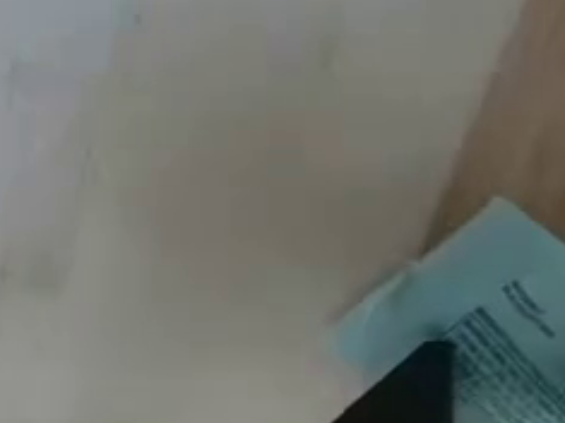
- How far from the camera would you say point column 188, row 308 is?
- 116 mm.
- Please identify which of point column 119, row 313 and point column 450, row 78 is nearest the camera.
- Point column 450, row 78.
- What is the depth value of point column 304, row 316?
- 113 mm.
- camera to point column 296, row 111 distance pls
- 100 mm.
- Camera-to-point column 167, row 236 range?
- 111 mm.
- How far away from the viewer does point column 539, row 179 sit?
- 97 mm.
